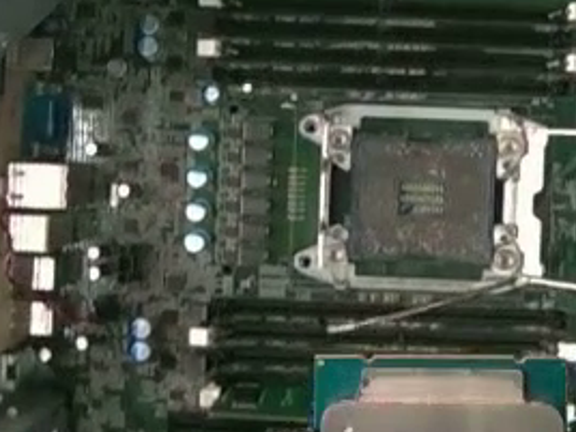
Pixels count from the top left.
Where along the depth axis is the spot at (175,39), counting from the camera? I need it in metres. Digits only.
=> 0.36
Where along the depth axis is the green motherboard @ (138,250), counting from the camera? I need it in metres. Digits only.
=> 0.36
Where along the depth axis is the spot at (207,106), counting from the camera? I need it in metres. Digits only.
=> 0.36
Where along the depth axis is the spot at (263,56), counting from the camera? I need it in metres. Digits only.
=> 0.35
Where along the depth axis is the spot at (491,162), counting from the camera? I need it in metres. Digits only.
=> 0.34
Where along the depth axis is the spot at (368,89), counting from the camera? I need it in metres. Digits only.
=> 0.35
